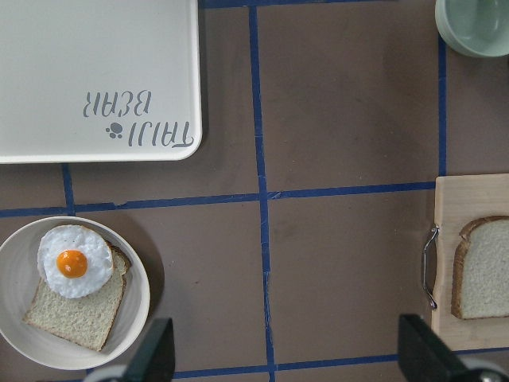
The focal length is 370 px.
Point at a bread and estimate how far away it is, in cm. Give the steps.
Location: (481, 256)
Edge pixels: (479, 219), (479, 317)
Size in the image = 317 − 219 = 98 px
Real size ≈ 13.1 cm
Depth = focal length × real size / size in the image = 370 × 13.1 / 98 = 49.5 cm
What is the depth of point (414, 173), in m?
0.479
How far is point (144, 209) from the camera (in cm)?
47.0
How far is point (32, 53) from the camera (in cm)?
43.9
